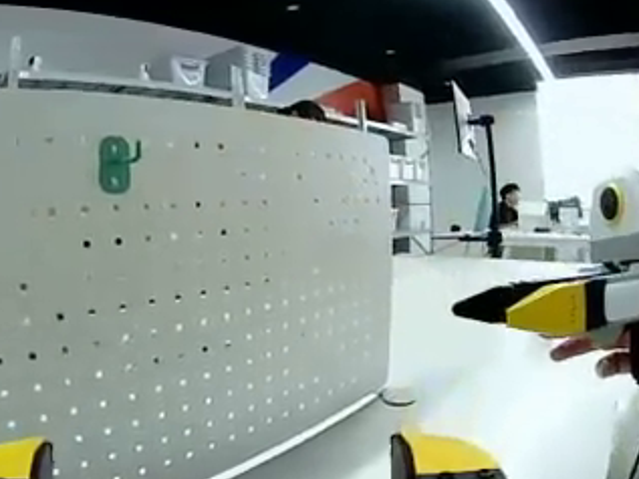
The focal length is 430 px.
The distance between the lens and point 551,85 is 5.04 m.
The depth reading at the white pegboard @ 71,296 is 0.27 m.
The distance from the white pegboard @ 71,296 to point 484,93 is 6.16 m.
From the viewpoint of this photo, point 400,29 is 3.87 m away.
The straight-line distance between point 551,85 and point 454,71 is 1.52 m.
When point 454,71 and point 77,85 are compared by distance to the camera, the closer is point 77,85.
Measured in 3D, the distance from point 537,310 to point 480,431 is 0.35 m.
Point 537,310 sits 0.20 m from the camera.
